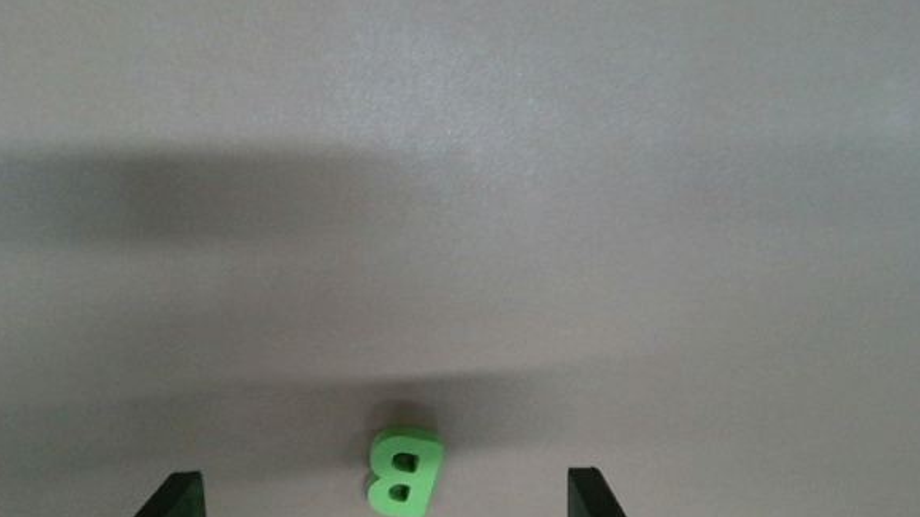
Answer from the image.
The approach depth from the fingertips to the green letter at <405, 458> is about 1 centimeter.
